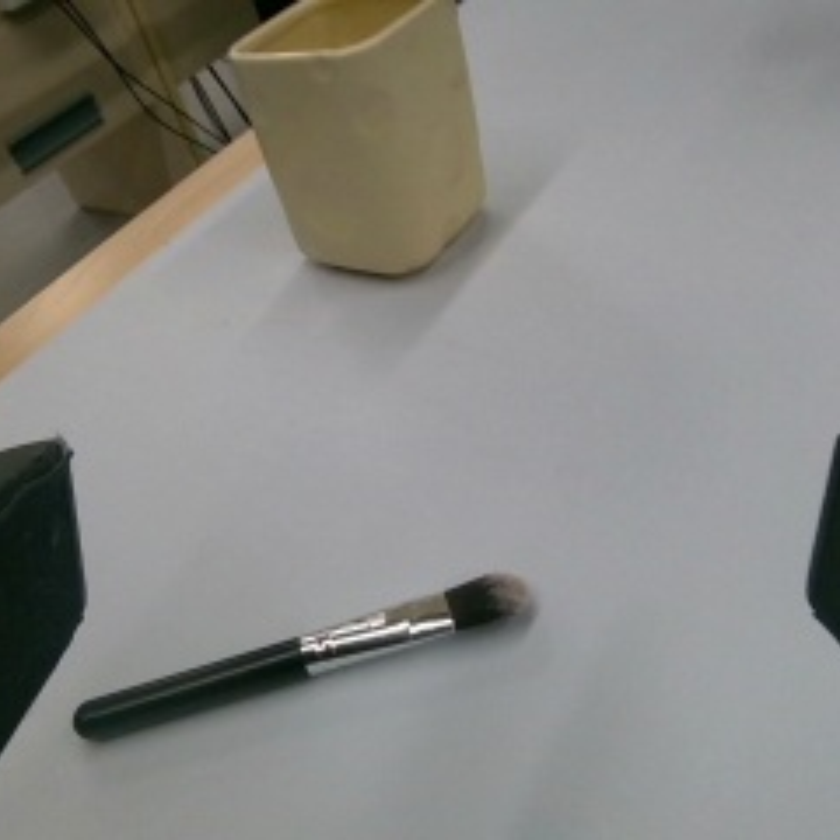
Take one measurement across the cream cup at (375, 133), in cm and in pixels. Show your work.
Actual size: about 9.7 cm
Edges: (264, 155), (474, 115)
Size in the image = sqrt((474 - 264)^2 + (155 - 115)^2) = 214 px
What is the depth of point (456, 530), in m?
0.253
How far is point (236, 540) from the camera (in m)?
0.275
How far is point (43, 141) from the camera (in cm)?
144.5
